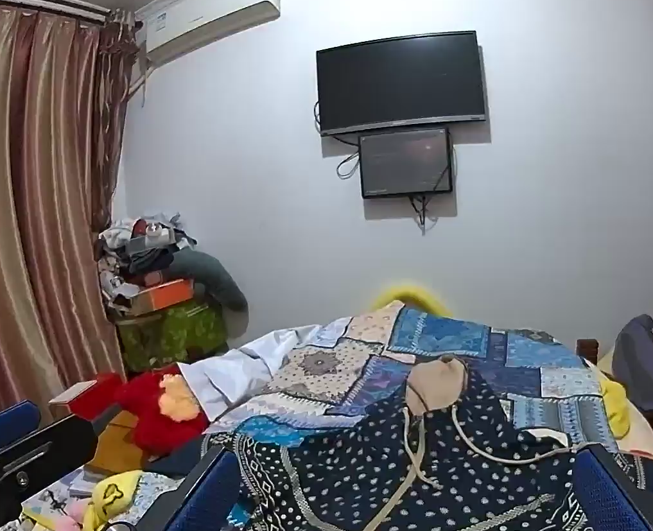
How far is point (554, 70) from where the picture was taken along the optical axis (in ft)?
4.748

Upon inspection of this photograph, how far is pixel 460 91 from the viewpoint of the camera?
156.3cm

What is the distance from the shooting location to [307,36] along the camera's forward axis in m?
1.817

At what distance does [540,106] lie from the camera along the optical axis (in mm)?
1503

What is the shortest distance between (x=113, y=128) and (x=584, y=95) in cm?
256.9

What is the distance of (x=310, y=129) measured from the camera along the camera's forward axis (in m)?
1.881

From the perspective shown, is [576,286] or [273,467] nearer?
[273,467]

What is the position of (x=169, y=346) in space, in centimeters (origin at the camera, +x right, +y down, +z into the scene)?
(-76.3, 35.3, 176.2)

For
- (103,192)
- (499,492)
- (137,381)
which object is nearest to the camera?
(499,492)

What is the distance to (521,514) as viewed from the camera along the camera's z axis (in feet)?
1.183

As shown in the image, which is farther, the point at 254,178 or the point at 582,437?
the point at 254,178

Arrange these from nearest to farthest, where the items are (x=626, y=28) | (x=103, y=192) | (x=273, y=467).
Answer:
(x=273, y=467) < (x=626, y=28) < (x=103, y=192)

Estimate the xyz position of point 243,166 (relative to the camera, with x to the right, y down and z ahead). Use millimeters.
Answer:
(-449, -528, 2027)

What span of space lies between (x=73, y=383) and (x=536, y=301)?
7.642ft

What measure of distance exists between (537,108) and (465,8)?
0.623 meters

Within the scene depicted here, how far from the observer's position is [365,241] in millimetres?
1875

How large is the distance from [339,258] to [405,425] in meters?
1.354

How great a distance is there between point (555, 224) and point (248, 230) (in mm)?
1519

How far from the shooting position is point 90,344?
175.9cm

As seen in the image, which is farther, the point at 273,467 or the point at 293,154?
the point at 293,154

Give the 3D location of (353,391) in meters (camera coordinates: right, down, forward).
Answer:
(0.057, 0.283, 0.853)

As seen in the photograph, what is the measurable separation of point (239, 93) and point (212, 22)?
490 mm

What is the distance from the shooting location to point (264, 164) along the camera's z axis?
1.987 m
